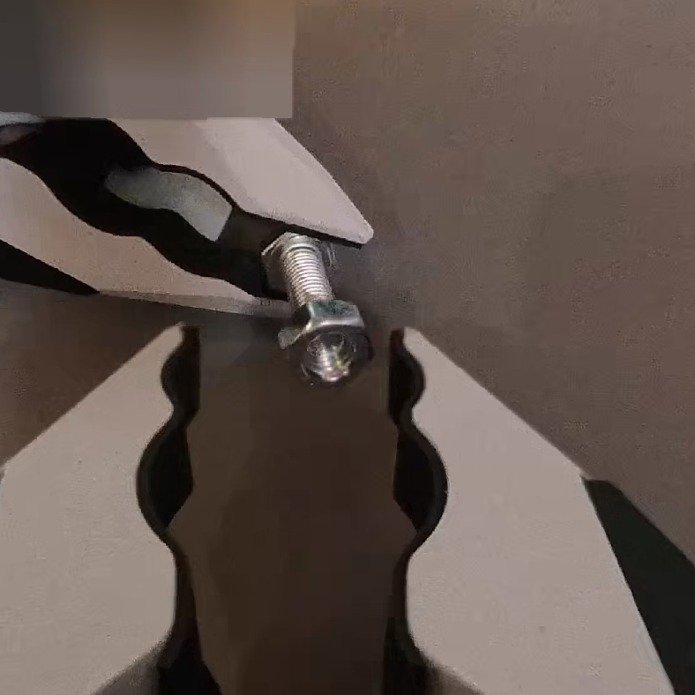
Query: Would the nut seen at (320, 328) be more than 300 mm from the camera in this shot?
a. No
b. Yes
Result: a. No
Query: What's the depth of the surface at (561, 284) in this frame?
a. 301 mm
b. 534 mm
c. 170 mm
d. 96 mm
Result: c. 170 mm
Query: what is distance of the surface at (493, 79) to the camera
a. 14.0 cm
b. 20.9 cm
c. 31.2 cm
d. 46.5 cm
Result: b. 20.9 cm
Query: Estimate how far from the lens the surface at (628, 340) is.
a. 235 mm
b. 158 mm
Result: b. 158 mm
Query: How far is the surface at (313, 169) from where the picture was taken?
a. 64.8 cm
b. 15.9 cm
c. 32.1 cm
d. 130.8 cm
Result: b. 15.9 cm
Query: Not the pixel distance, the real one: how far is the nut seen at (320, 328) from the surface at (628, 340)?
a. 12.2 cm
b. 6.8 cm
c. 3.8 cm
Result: b. 6.8 cm
